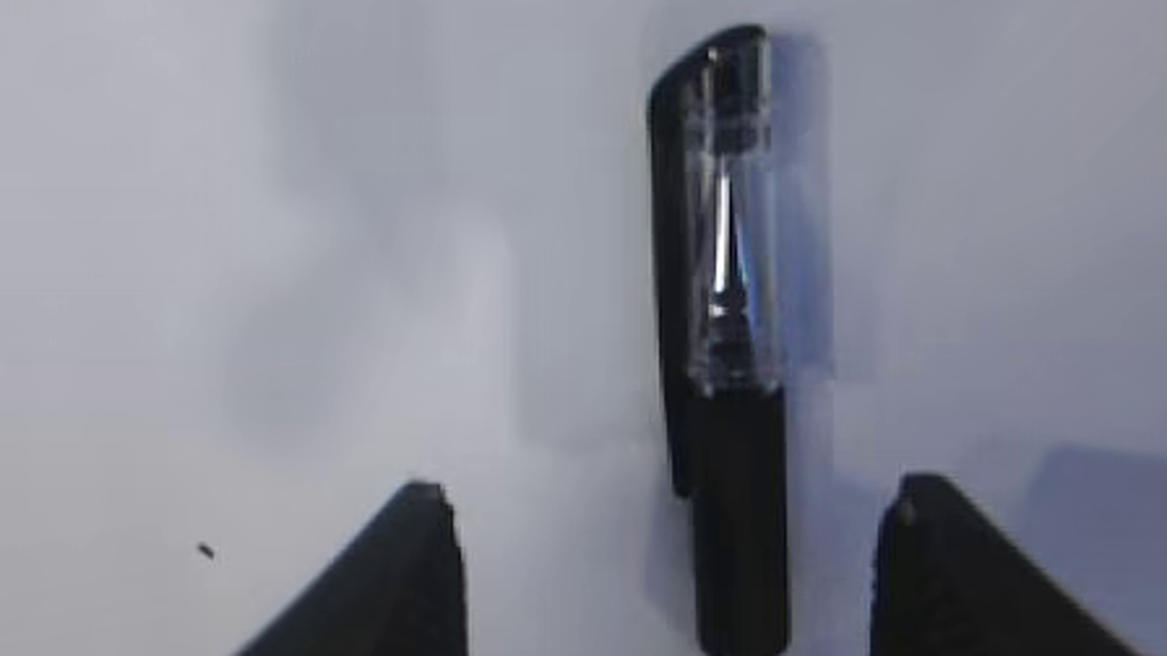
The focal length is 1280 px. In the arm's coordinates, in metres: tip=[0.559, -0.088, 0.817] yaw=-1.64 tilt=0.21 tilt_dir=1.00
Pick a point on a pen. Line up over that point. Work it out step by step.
Pen: pixel (728, 350)
Spot straight below the gripper: (680, 450)
Error right in the picture ~ 0.004 m
Error up in the picture ~ 0.011 m
Picture right, in the arm's axes = (cos(yaw), sin(yaw)) = (cos(-1.64), sin(-1.64)) = (-0.069, -0.998)
Picture up, in the arm's axes = (-sin(yaw), cos(yaw)) = (0.998, -0.069)
Move = error right * picture right + error up * picture up = 0.004 * (-0.069, -0.998) + 0.011 * (0.998, -0.069) = (0.011, -0.005) m
Goal = tip + move = (0.559, -0.088) + (0.011, -0.005) = (0.570, -0.093) m
Length of the move = sqrt(0.011**2 + (-0.005)**2) = 0.012 m
Lined up before moving (within 0.02 m)? 0.012 < 0.02, so yes
